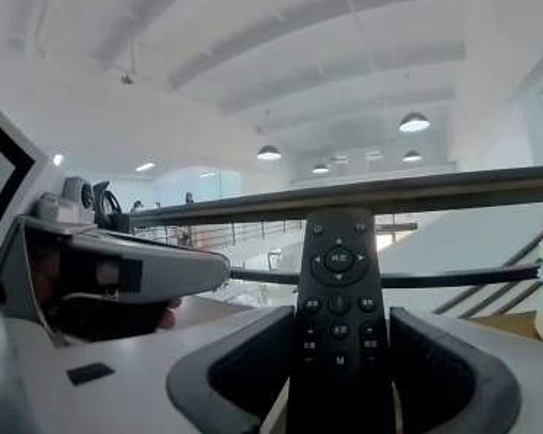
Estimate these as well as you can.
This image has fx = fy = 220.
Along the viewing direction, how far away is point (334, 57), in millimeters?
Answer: 3270
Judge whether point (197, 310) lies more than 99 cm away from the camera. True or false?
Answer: False.
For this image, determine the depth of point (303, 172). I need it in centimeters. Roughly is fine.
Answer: 720
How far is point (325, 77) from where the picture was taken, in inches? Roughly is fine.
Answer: 152
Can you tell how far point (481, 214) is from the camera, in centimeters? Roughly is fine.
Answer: 122
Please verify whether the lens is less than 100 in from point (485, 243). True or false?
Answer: True.
